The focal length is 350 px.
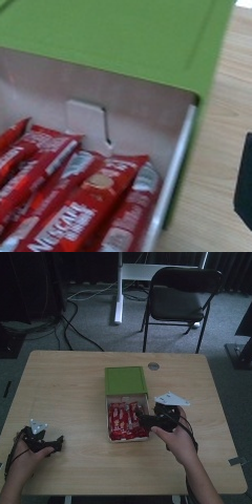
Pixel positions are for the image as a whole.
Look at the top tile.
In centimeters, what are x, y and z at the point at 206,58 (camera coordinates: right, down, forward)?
(3.6, -3.1, 16.9)

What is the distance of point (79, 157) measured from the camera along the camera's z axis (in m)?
0.223

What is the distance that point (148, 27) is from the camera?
0.193 m

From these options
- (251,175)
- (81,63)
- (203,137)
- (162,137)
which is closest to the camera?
(251,175)

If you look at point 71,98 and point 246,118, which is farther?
point 246,118

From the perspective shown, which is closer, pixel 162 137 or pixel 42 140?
pixel 162 137

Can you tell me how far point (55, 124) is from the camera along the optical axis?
0.798 ft

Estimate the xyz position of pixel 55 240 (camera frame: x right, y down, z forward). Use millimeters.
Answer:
(-31, 50, 150)

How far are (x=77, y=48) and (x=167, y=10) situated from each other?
0.061m

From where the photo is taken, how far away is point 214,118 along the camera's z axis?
1.062 feet

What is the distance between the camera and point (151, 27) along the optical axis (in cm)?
19.3

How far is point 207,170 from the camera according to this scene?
28.4 cm

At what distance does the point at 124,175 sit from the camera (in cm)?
19.6

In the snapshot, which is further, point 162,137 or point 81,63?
point 162,137

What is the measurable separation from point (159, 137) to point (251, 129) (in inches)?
5.19

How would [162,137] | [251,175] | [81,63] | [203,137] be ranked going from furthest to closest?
[203,137]
[162,137]
[81,63]
[251,175]

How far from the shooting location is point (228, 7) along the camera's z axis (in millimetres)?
202

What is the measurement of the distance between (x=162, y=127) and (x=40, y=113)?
8.8 centimetres

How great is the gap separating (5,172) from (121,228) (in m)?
0.081

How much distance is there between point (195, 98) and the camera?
156mm

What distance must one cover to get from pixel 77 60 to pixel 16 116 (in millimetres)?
100

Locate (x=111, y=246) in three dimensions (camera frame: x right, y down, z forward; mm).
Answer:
(-7, 53, 153)

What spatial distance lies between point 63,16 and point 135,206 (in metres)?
0.114
